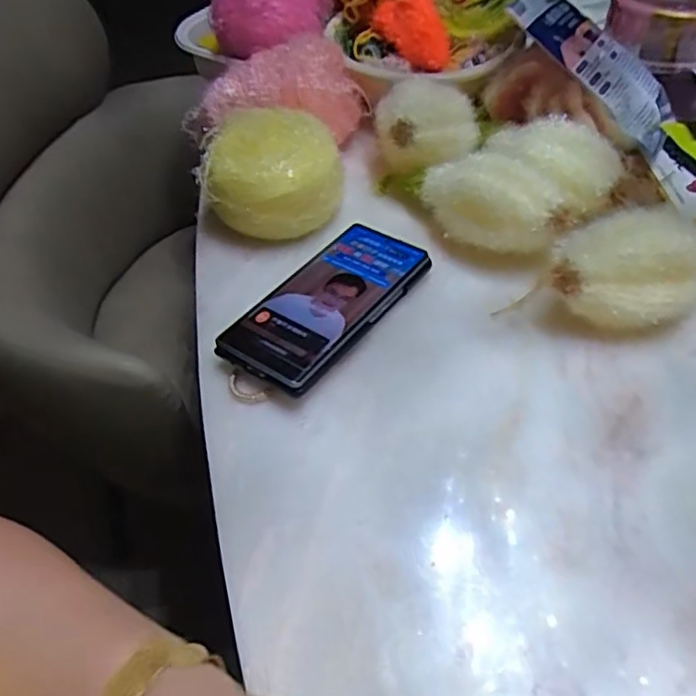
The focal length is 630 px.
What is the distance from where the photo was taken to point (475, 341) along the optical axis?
44.6 centimetres

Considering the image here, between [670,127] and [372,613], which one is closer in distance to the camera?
[372,613]

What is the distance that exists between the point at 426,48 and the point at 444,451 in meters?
0.393

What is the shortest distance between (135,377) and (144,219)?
44.8cm

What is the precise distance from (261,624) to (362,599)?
2.15 inches

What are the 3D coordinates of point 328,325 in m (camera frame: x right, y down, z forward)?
(-0.014, -0.015, 0.433)

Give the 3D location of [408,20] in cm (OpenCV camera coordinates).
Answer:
(5.6, -30.1, 57.9)

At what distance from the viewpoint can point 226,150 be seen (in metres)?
0.507

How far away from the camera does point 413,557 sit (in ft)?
1.143

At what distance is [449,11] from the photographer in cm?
62.5

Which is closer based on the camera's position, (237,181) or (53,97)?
(237,181)

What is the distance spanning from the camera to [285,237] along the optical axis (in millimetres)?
520

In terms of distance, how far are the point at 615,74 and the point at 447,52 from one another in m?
0.152

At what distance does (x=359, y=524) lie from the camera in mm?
362

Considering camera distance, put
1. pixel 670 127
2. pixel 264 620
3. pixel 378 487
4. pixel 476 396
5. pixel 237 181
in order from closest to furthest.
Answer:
pixel 264 620 < pixel 378 487 < pixel 476 396 < pixel 237 181 < pixel 670 127

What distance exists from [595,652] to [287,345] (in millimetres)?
248

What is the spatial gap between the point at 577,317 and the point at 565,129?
0.167 meters

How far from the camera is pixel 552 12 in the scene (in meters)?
0.530

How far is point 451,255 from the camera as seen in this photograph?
509mm

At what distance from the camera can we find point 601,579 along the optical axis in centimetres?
33.4

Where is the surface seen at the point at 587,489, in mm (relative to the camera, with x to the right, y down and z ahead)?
(140, 82, 367)

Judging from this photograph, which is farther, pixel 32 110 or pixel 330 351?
pixel 32 110

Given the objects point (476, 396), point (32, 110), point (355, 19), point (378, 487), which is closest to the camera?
point (378, 487)
